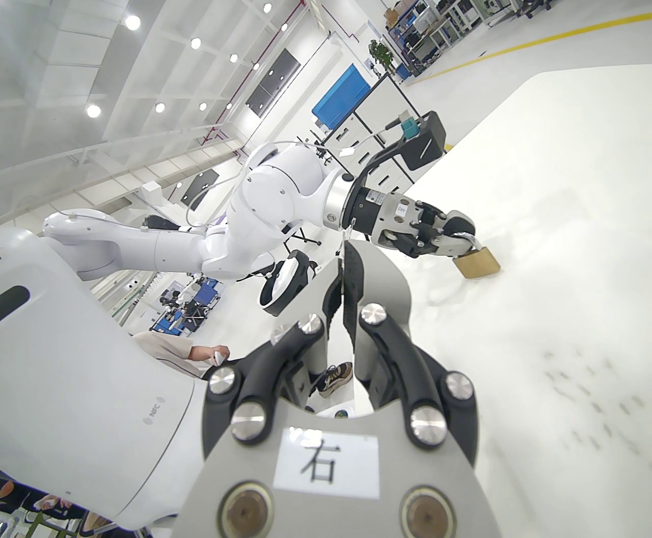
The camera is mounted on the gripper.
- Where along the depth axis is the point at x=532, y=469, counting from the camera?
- ~15.9 cm
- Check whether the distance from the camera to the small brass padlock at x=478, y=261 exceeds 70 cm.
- no
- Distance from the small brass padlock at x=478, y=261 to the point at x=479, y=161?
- ~26.9 cm
